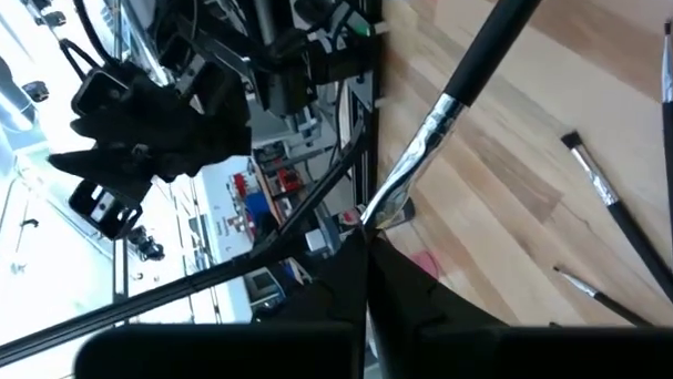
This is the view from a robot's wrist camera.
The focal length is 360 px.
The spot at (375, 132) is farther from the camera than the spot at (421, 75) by 179 millimetres.
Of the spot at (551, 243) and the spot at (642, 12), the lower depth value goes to the spot at (642, 12).
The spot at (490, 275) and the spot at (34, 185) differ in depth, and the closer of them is the spot at (490, 275).
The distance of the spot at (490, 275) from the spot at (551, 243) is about 118 millimetres.
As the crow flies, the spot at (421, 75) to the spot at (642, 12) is 222 millimetres.
